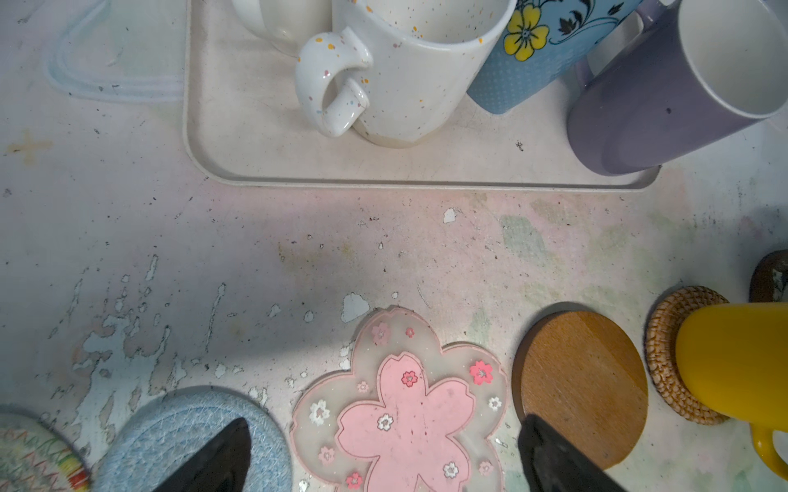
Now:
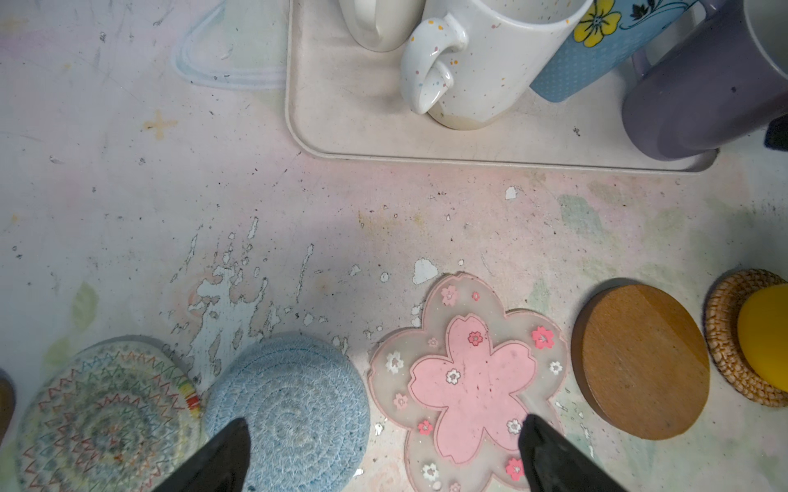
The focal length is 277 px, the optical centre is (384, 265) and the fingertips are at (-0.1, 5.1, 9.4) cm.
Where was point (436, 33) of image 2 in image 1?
[327, 53]
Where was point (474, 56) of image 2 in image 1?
[383, 76]
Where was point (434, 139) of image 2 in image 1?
[365, 158]
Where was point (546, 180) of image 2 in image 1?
[487, 200]
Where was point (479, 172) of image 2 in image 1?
[415, 194]
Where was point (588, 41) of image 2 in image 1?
[520, 54]
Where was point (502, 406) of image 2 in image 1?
[438, 450]
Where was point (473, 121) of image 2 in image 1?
[401, 142]
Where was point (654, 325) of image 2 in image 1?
[594, 353]
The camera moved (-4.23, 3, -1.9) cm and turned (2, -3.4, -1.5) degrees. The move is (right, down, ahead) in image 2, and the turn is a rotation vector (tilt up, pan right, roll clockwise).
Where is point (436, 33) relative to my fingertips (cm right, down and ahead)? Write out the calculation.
In image 1: (327, 53)
Lens distortion: small
With the camera's turn undone = (327, 53) rotated by (-2, 3.4, 1.5) degrees = (350, 69)
Shift in x = 350 - 436 = -86 px
Pixels from centre = 350 - 384 = -34 px
Depth = (focal length × move right - pixels from centre × move ahead) / shift = (277 × (-4.23) - (-34) × (-1.9)) / (-86) = (-1171.71 - 64.6) / (-86) = -1236.31 / (-86) = 14.4 cm
Right of the camera ≈ 2.7 cm
Down from the camera ≈ -11.4 cm
Offset = (right, down, depth) - fingertips = (2.7, -11.4, 14.4) - (-0.1, 5.1, 9.4) = (2.8, -16.5, 5.0) cm
Between the fingers? no
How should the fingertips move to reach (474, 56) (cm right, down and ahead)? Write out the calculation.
In image 1: (383, 76)
Lens distortion: small
With the camera's turn undone = (383, 76) rotated by (-2, 3.4, 1.5) degrees = (404, 90)
Shift in x = 404 - 474 = -70 px
Pixels from centre = 404 - 384 = 20 px
Depth = (focal length × move right - pixels from centre × move ahead) / shift = (277 × (-4.23) - 20 × (-1.9)) / (-70) = (-1171.71 - (-38)) / (-70) = -1133.71 / (-70) = 16.2 cm
Right of the camera ≈ 5.2 cm
Down from the camera ≈ -11.5 cm
Offset = (right, down, depth) - fingertips = (5.2, -11.5, 16.2) - (-0.1, 5.1, 9.4) = (5.3, -16.6, 6.8) cm
Between the fingers? no
